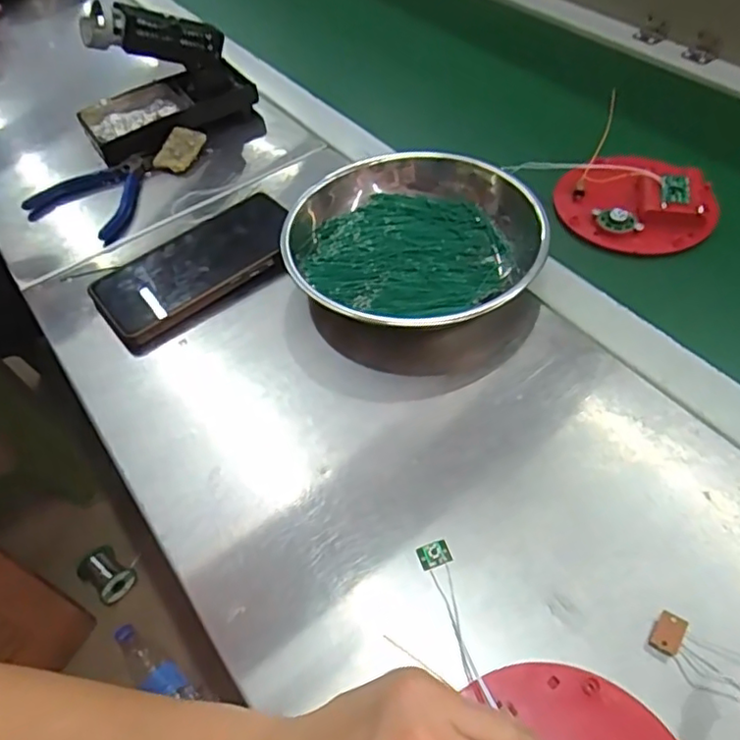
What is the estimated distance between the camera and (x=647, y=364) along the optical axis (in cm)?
40.7

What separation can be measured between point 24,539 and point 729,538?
1.142 m

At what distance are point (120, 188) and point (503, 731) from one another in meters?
0.555

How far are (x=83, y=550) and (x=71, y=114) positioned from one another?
78.1cm

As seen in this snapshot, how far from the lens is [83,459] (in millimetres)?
1318

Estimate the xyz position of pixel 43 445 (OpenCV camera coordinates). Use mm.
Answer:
(-691, 159, 1310)

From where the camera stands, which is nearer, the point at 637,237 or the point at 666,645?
the point at 666,645

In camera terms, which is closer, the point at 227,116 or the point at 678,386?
the point at 678,386

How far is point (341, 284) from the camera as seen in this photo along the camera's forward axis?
0.443 m

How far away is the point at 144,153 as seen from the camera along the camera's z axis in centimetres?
60.2

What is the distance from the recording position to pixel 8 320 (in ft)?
3.017

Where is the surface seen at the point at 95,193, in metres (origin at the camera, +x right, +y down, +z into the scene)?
(-0.260, -0.167, 0.587)

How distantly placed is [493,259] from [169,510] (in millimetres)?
289

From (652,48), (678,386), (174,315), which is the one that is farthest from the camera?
(652,48)

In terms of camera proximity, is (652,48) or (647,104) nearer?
(652,48)

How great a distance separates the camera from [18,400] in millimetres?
1287

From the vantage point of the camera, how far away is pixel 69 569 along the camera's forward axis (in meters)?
1.108

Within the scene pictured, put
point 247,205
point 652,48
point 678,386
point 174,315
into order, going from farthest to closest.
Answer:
point 652,48 → point 247,205 → point 174,315 → point 678,386

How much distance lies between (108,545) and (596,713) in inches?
41.40

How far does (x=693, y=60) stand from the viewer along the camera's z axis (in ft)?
2.198

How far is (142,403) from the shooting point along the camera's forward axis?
0.418 meters

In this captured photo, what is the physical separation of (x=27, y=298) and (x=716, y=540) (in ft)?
1.666

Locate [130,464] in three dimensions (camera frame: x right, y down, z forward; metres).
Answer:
(-0.151, 0.060, 0.390)
